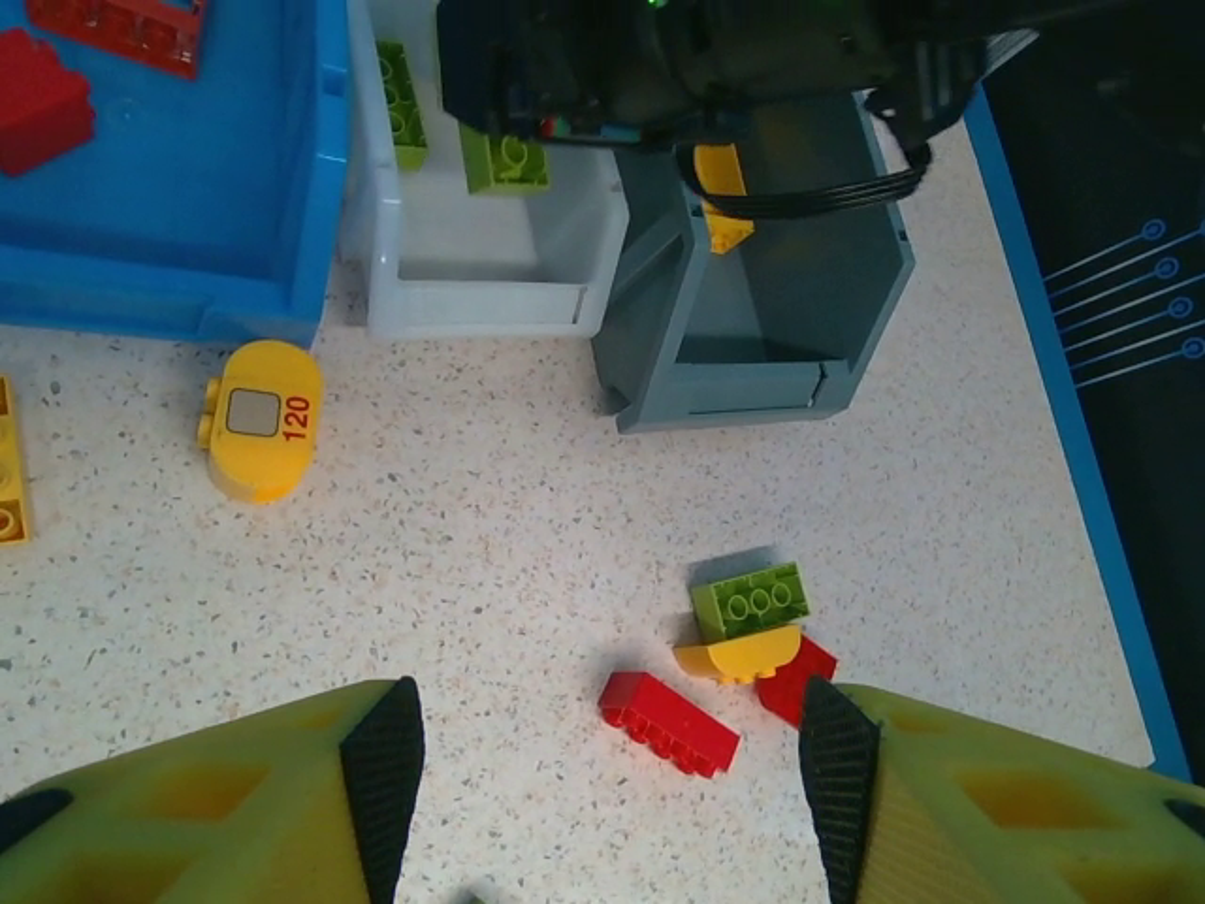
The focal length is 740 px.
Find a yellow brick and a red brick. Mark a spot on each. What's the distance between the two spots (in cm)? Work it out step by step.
Yellow brick: at (718, 170), depth ≈ 48.1 cm
Red brick: at (667, 724), depth ≈ 34.4 cm
Gap across the image ≈ 31.6 cm
Depth gap = 48.1 − 34.4 = 13.7 cm
Distance = √(gap across the image² + depth gap²) = √(31.6² + 13.7²) = 34.4 cm
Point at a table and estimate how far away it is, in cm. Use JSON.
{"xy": [528, 565], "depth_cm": 36.4}
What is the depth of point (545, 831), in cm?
33.3
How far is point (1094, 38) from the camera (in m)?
0.143
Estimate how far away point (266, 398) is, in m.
0.295
